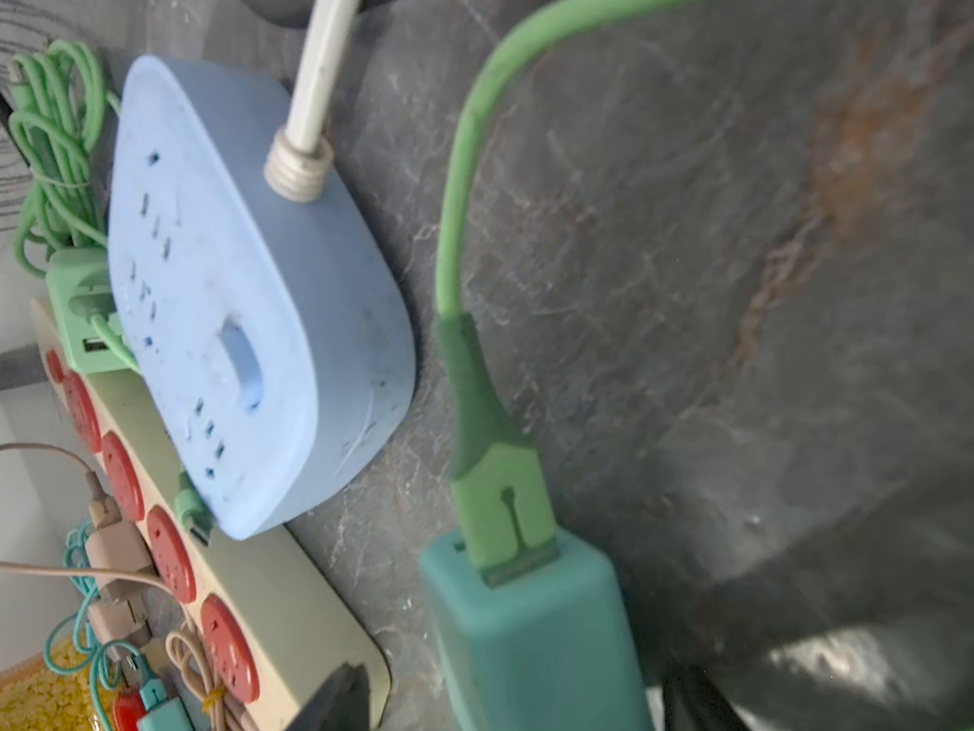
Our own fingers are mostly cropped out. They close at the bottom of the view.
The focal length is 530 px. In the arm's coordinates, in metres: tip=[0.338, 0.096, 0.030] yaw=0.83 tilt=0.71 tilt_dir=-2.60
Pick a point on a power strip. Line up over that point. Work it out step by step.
Power strip: pixel (282, 600)
Going straight down, the gripper lands at: (518, 692)
Offset right in the image ≈ -0.109 m
Offset up in the image ≈ -0.038 m, ignoring height (the point only appears above the landing spot because of the viewpoint)
Image right, in the arm's axes = (cos(yaw), sin(yaw)) = (cos(0.83), sin(0.83)) = (0.675, 0.738)
Image up, in the arm's axes = (-sin(yaw), cos(yaw)) = (-0.738, 0.675)
Move = offset right × image right + offset up × image up = -0.109 × (0.675, 0.738) + (-0.038) × (-0.738, 0.675) = (-0.046, -0.106) m
Target = tip + move = (0.338, 0.096) + (-0.046, -0.106) = (0.292, -0.010) m
Distance to move = √((-0.046)² + (-0.106)²) = 0.116 m
Already lined up (within 0.02 m)? 0.116 ≥ 0.02, so no
